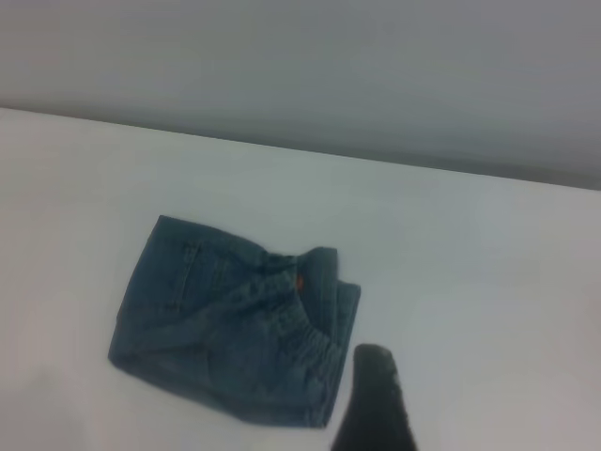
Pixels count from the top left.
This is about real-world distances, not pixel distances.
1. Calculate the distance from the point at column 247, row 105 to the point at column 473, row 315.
445 mm or so.
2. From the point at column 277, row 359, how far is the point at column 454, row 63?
Approximately 416 mm.
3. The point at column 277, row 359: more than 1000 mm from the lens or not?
No
